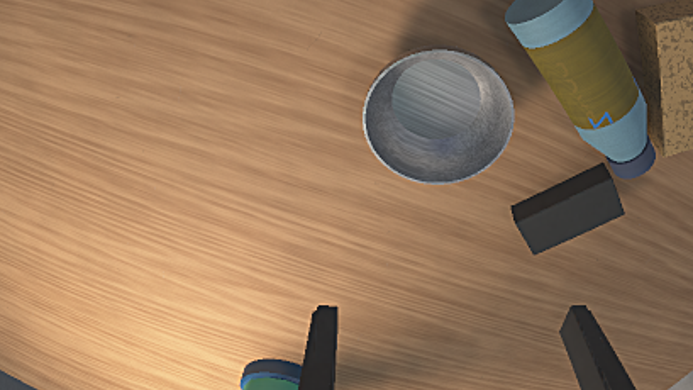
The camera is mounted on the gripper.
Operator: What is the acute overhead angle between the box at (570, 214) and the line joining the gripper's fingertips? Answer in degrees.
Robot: about 38°
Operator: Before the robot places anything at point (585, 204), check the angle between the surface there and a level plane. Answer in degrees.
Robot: about 0°
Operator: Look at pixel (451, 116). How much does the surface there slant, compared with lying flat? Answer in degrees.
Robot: about 0°
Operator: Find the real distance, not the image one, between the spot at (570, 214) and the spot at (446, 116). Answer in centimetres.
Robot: about 11 cm
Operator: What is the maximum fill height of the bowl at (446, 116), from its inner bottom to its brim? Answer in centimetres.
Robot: about 3 cm
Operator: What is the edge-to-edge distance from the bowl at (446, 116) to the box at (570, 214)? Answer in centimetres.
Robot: about 6 cm
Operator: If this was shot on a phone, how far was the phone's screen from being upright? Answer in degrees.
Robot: about 52°
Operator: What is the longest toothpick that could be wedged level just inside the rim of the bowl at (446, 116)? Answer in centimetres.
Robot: about 8 cm
